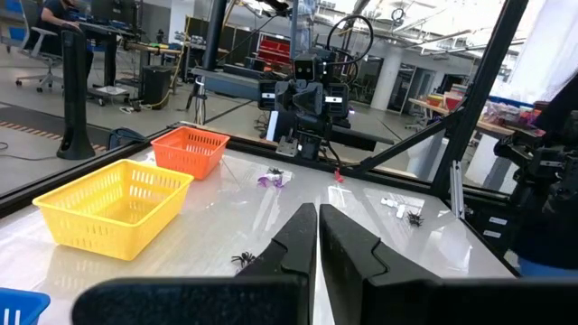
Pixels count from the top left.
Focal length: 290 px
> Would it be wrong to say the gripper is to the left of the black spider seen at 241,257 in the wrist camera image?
yes
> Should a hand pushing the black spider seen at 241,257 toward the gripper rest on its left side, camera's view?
yes
